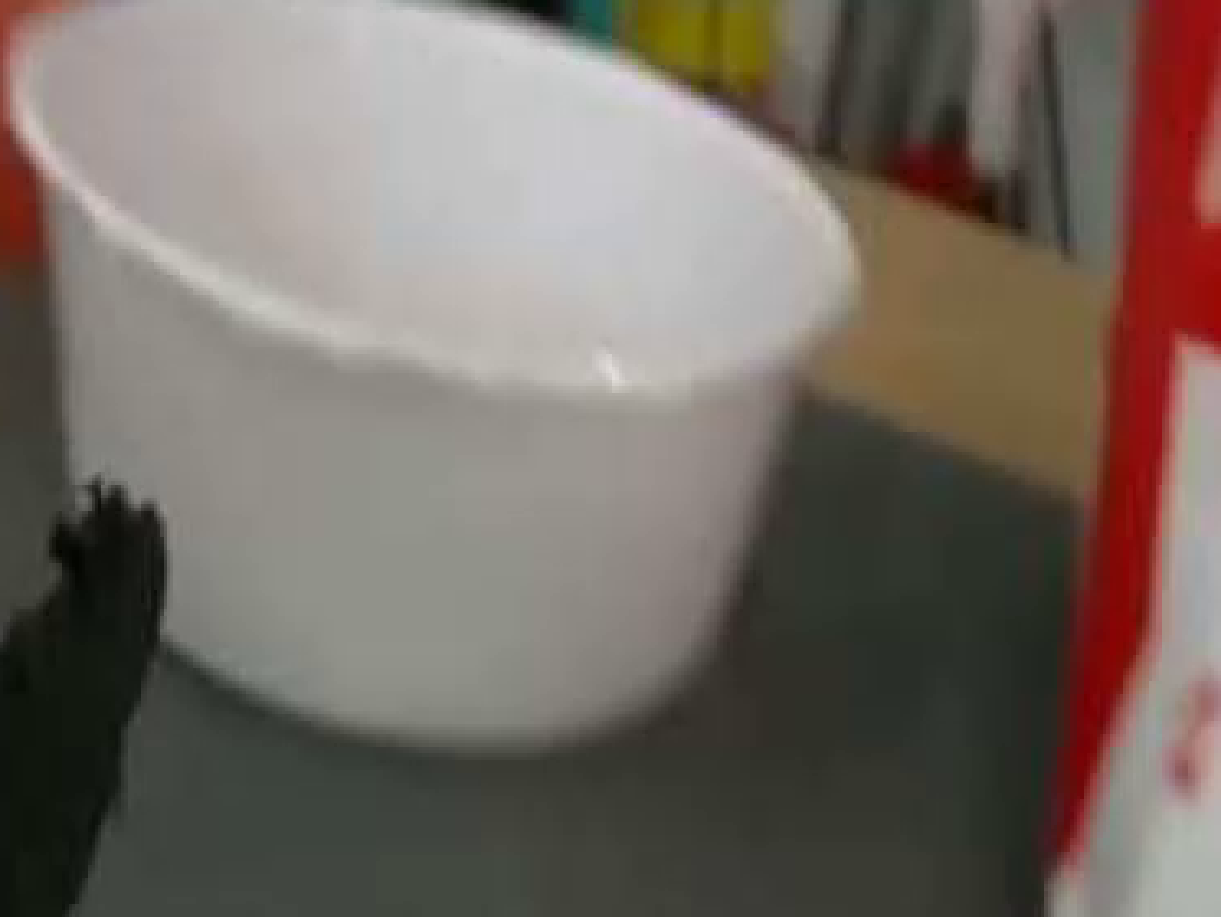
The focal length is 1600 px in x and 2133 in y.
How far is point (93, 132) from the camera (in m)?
0.450
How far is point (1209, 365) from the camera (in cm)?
32.6
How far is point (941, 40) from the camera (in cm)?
315.3
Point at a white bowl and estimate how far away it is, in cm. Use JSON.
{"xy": [381, 388], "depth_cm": 34.8}
